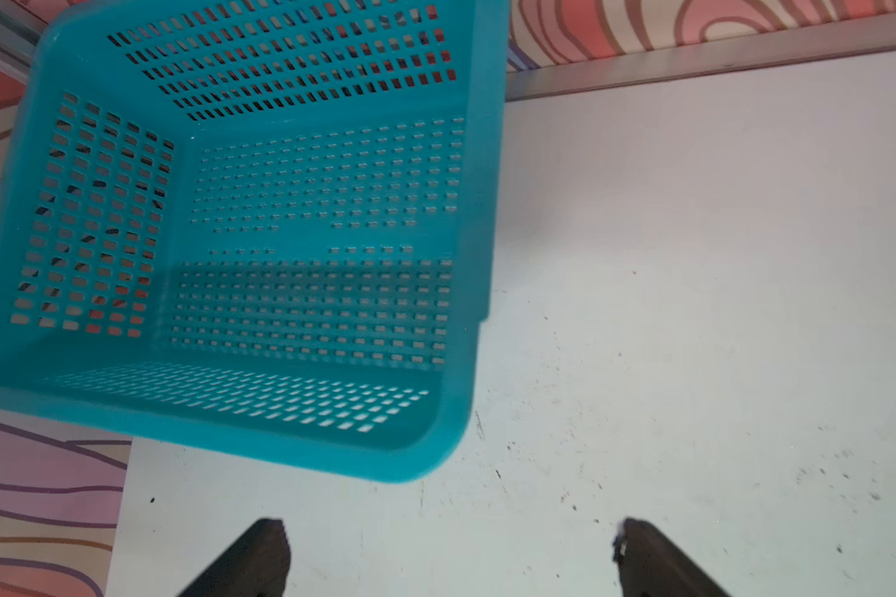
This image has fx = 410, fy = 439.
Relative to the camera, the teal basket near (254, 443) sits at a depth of 18.2 centimetres.
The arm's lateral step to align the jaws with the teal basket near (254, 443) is 8.6 centimetres left.
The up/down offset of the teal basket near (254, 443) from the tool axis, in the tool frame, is 4.3 centimetres down.
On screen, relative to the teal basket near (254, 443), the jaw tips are lower.
